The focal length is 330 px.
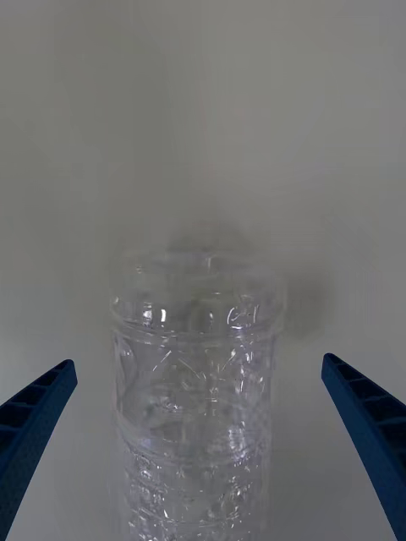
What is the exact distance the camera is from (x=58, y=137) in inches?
5.38

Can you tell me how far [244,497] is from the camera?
0.164 metres

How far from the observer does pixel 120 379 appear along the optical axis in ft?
0.507

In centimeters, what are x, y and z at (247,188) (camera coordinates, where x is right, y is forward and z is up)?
(2.0, 14.5, 3.7)

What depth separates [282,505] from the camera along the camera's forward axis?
0.168 meters

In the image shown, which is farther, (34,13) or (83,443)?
(83,443)

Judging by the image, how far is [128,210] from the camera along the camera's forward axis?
5.63 inches

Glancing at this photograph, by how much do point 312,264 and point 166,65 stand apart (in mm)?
105

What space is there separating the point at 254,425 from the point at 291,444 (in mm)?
23

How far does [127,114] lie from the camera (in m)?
0.137

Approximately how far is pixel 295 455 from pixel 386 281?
0.096 m

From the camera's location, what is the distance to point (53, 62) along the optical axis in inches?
5.21

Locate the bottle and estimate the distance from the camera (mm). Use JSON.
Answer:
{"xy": [195, 398], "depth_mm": 153}

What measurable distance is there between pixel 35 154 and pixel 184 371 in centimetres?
11.3

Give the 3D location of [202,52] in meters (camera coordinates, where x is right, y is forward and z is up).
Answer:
(0.000, 0.136, 0.090)

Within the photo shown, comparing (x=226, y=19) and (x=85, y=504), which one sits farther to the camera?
(x=85, y=504)

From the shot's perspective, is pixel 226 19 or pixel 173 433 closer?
pixel 226 19

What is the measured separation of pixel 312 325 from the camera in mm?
154
